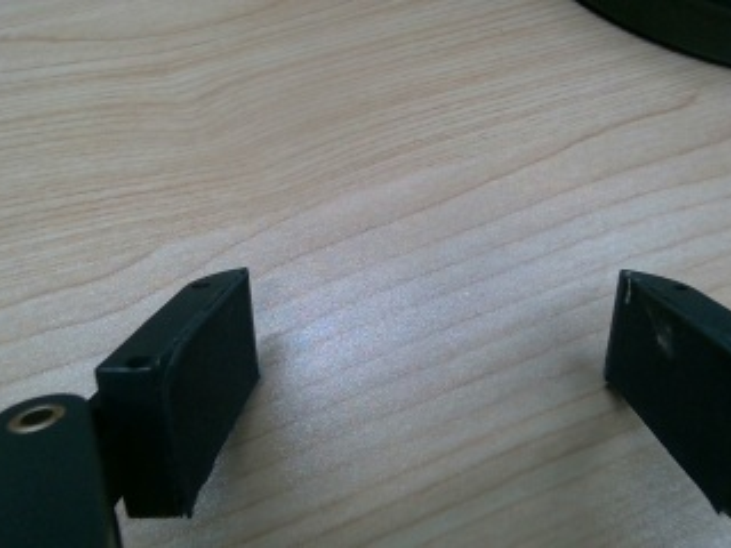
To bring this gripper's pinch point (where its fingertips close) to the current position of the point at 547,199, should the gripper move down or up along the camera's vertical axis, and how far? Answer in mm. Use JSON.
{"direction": "up", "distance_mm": 27}

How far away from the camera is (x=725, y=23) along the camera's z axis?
140 mm

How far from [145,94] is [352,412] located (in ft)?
0.360

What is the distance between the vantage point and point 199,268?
0.117 metres

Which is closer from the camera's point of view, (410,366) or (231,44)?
(410,366)

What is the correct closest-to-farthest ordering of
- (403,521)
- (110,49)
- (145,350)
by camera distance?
(145,350), (403,521), (110,49)

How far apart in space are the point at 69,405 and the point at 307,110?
10.3 cm

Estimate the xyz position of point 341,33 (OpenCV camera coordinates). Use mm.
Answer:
(-7, -76, 157)

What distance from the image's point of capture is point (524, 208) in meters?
0.124

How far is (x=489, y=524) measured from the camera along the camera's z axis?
9.0cm

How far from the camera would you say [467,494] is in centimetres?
9.3

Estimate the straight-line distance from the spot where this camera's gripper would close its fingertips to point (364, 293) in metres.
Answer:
0.014

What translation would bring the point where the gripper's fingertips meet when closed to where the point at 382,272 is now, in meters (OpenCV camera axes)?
(-0.010, -0.008, 0.003)

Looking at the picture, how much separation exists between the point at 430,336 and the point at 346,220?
3.6 centimetres

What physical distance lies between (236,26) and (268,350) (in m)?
0.111

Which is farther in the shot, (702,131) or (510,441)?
(702,131)

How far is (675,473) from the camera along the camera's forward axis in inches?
3.68

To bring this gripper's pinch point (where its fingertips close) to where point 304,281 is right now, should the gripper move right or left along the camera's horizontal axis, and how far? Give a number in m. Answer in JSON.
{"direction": "left", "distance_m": 0.028}

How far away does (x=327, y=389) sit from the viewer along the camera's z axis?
0.338ft

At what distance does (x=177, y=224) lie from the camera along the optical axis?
0.123 m

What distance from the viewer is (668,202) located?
0.408 feet

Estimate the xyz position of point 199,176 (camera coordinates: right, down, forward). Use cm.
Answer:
(-4.3, -2.5, 13.0)

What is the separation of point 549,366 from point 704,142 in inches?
3.31

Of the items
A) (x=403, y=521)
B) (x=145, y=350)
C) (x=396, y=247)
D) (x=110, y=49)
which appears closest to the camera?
(x=145, y=350)

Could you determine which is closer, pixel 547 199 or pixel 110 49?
pixel 547 199

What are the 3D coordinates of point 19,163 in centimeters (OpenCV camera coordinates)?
(-9.1, -2.9, 13.3)

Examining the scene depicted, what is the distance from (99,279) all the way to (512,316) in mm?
95
